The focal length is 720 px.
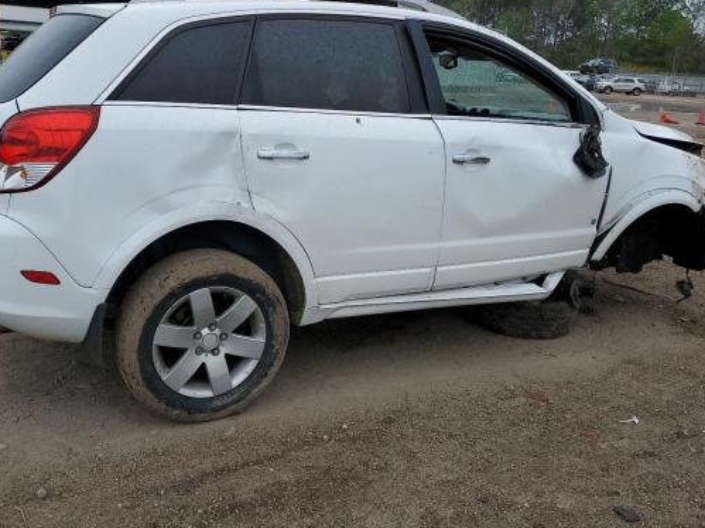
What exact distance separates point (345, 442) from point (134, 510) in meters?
0.96

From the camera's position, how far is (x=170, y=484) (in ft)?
9.46

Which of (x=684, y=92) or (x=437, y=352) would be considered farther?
(x=684, y=92)

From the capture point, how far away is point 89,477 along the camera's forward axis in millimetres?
2905

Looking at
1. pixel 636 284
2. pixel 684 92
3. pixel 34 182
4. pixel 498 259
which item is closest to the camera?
pixel 34 182

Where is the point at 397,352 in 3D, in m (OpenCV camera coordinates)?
(0.26, 0.51, 4.25)

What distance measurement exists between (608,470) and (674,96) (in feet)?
197

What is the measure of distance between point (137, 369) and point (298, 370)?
109cm

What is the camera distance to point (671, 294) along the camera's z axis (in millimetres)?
5591

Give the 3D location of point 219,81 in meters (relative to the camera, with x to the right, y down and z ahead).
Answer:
(-0.58, -0.80, 3.13)

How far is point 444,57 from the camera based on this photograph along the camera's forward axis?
3.89 metres

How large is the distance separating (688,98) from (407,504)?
58824 millimetres

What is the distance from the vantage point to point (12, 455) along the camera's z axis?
3.03 metres

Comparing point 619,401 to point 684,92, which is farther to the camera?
point 684,92

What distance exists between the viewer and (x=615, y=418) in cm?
359

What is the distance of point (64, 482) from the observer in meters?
2.87

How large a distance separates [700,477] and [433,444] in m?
1.12

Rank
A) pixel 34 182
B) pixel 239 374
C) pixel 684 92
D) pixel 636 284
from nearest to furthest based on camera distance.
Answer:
pixel 34 182, pixel 239 374, pixel 636 284, pixel 684 92

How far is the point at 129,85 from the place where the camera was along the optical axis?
2932 millimetres

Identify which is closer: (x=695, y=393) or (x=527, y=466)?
(x=527, y=466)

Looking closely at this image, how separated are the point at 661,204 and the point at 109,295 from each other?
3.29 m

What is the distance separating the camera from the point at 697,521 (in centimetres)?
283

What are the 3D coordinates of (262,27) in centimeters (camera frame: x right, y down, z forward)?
(-42, -109, 327)
